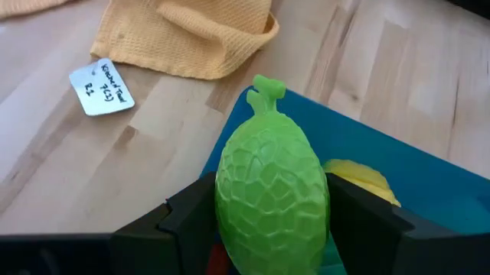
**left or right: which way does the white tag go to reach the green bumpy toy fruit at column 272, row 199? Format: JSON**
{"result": "right"}

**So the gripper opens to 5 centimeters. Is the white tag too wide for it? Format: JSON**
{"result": false}

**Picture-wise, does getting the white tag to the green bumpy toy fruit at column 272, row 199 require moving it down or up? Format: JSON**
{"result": "down"}

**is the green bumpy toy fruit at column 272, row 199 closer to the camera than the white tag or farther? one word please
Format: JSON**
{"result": "closer"}

